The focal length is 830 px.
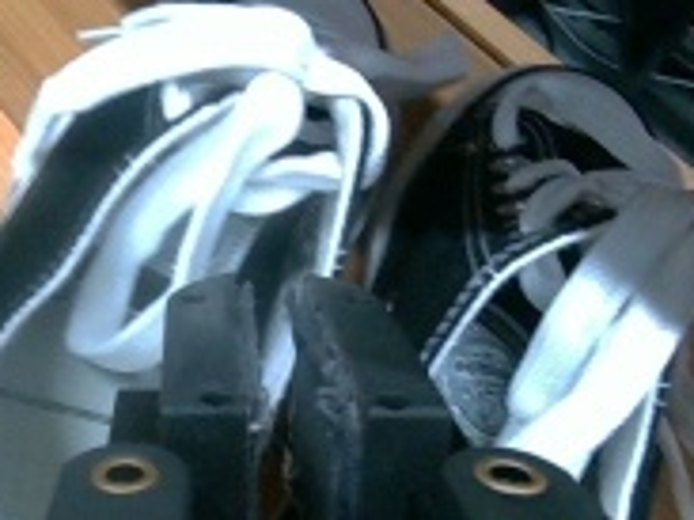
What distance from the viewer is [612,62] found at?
1.581 metres

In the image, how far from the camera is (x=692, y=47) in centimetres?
157.8

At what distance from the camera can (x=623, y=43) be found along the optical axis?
5.131ft

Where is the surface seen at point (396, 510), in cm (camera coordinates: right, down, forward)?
(0.4, 2.4, 7.9)

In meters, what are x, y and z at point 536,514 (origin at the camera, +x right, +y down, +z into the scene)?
(0.015, 0.021, 0.070)

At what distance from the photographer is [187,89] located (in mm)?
152

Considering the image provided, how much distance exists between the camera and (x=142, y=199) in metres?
0.146

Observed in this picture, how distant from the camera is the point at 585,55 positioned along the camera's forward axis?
1591mm

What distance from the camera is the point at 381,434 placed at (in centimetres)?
7.8

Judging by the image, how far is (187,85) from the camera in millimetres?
152

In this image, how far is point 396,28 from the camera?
33.8 centimetres

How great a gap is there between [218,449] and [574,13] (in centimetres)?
162.8

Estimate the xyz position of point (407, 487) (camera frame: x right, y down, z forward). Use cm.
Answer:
(0.5, 2.2, 7.9)
